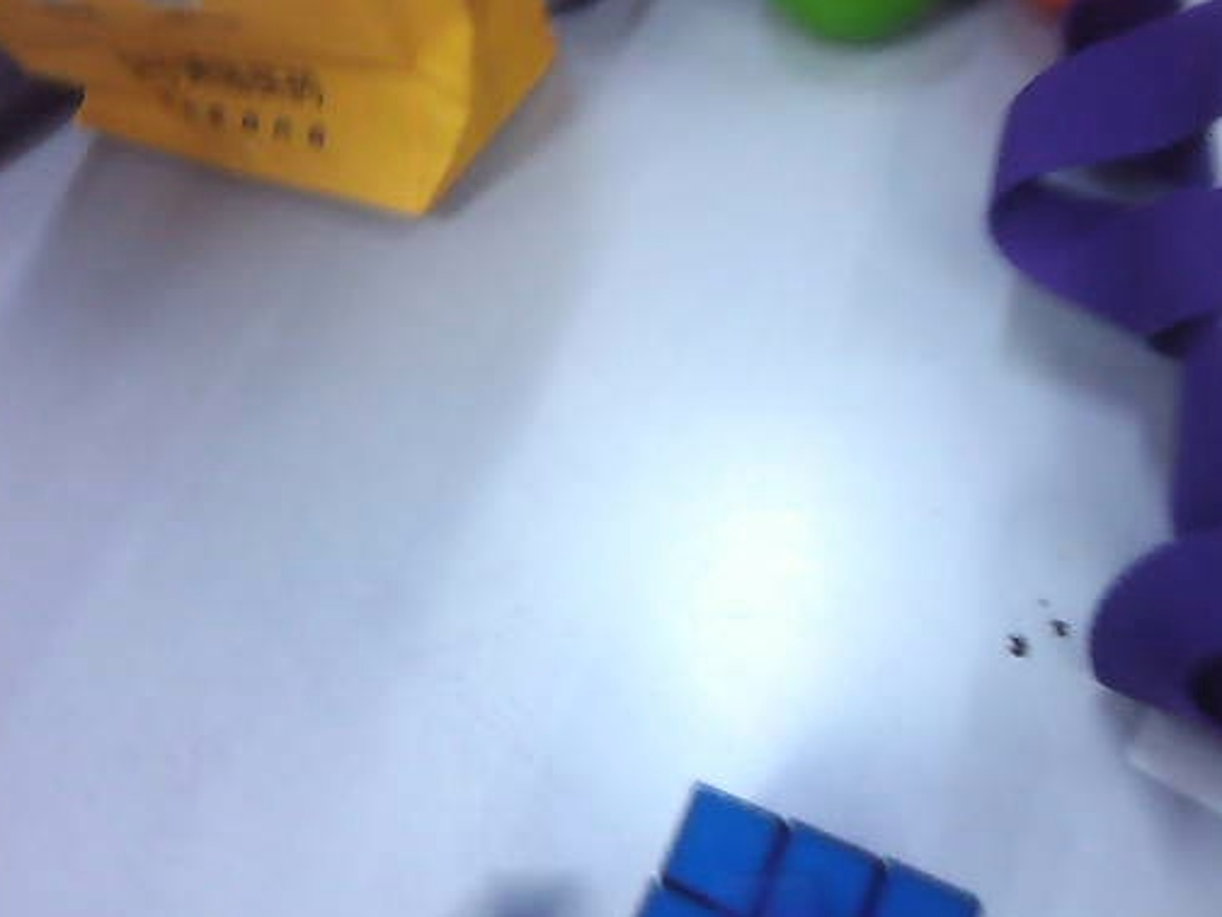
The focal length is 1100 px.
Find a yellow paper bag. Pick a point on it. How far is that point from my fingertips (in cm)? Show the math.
Where the fingertips would meet: pixel (657, 889), depth ~ 9.6 cm
Yellow paper bag: pixel (335, 37), depth ~ 32.3 cm
Ahead = object depth - fingertip depth = 32.3 - 9.6 = 22.7 cm
Right of the fingertips ~ -11.5 cm
Down from the fingertips ~ -16.0 cm
Total distance = sqrt(ahead**2 + right**2 + down**2) = sqrt(22.7**2 + (-11.5)**2 + (-16.0)**2) = 30.1 cm
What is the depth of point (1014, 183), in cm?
29.5
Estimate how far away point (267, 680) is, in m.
0.297
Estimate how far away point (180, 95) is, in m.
0.375
